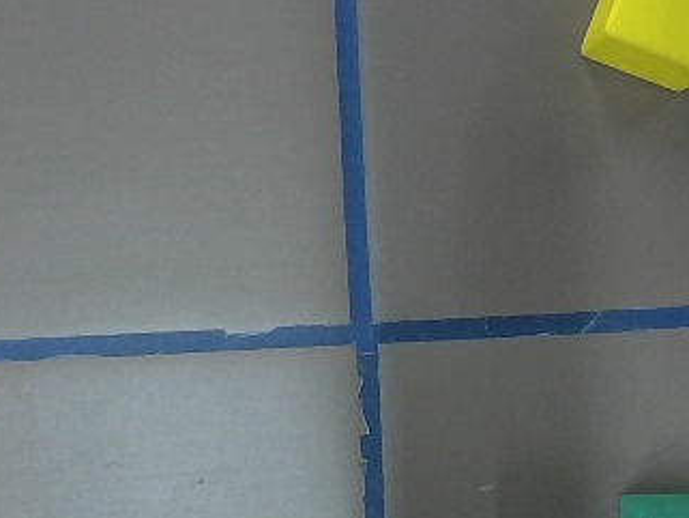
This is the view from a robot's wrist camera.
depth from camera for the surface at (192, 398)
[A] 45 cm
[B] 22 cm
[A]
How far back from the lens is the surface at (602, 312)?
[A] 81 cm
[B] 45 cm
[B]
What's the spatial distance between the surface at (157, 308) and the surface at (215, 486)?
[A] 15 cm
[B] 9 cm
[B]
What's the length of the vector from the surface at (220, 48) to the surface at (308, 216)?
[A] 28 cm
[B] 15 cm
[C] 5 cm
[D] 8 cm
[D]
